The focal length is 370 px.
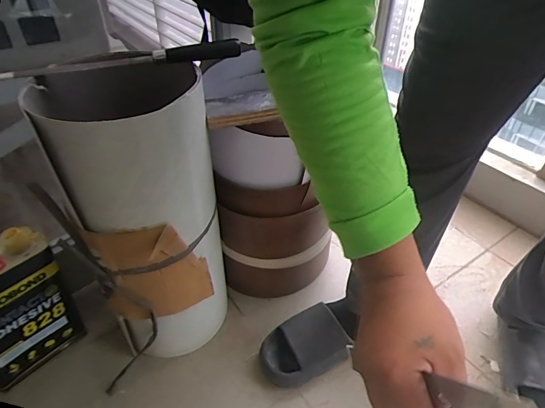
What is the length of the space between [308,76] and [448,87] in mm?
240

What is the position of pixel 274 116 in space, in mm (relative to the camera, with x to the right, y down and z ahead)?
(3, -133, 567)

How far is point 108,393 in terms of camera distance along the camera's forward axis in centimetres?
65.5

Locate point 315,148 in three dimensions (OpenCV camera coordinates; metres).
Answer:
(0.037, -0.047, 0.319)

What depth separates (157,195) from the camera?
1.612 ft

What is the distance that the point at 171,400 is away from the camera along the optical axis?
25.47 inches

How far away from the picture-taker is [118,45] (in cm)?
96.5

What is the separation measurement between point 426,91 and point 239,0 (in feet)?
1.11

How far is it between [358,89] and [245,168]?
325 millimetres

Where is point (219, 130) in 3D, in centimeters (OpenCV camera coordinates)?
(-7.9, -11.1, 56.3)

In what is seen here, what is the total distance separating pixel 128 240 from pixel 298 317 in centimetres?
37.0

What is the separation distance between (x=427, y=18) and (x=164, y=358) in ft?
2.27

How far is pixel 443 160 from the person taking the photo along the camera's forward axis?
486 mm

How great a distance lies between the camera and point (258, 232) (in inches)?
27.12

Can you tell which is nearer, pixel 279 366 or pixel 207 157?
pixel 207 157

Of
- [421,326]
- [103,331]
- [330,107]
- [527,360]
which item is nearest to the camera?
[421,326]

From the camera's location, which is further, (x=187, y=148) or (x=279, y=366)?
(x=279, y=366)

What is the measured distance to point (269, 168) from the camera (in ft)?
2.01

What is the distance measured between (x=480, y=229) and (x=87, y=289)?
95.6cm

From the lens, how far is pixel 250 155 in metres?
0.59

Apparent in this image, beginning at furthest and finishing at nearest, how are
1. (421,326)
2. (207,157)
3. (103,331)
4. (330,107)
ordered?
1. (103,331)
2. (207,157)
3. (330,107)
4. (421,326)

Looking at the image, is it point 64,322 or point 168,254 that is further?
point 64,322

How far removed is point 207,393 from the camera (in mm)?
658
